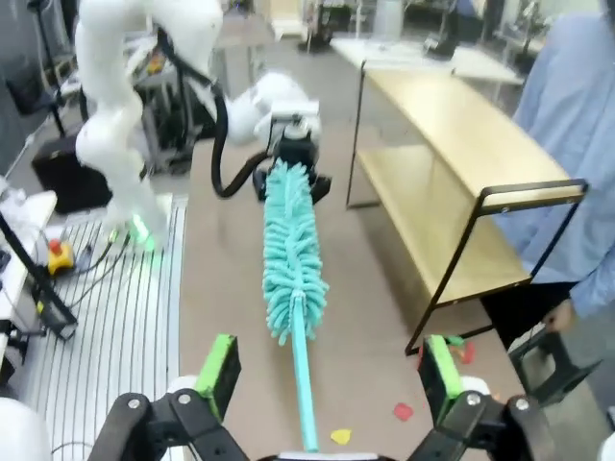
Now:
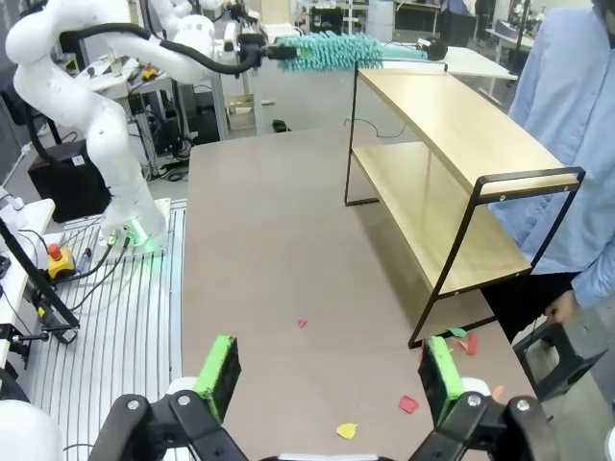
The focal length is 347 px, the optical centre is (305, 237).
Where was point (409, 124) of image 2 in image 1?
[415, 128]
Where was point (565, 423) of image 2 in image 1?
[559, 430]
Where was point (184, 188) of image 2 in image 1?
[187, 184]
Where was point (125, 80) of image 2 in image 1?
[131, 72]
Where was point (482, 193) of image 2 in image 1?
[486, 204]
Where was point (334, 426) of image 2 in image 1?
[329, 432]
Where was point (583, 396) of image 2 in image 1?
[578, 404]
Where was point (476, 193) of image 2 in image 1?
[479, 204]
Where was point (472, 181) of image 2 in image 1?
[476, 191]
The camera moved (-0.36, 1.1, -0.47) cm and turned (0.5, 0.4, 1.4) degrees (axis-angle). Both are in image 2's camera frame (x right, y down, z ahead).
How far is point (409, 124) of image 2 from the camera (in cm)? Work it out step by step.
Same point in image 1: (415, 128)
Lens distortion: too large to triangulate
Estimated depth ~ 46.1 cm
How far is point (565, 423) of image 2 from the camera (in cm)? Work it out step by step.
Same point in image 1: (559, 430)
Lens distortion: too large to triangulate
Estimated depth ~ 109.8 cm
